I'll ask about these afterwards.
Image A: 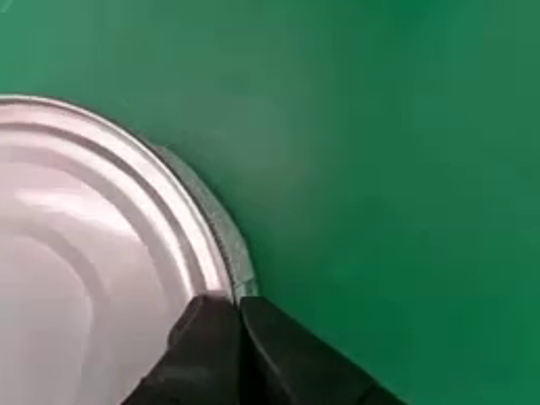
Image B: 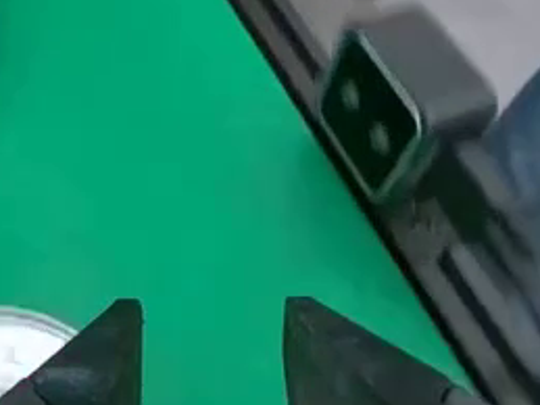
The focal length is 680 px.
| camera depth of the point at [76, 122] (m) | 0.245 |
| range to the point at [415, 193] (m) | 0.217 |
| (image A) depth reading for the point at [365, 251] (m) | 0.145 |
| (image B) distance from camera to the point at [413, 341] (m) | 0.215 |
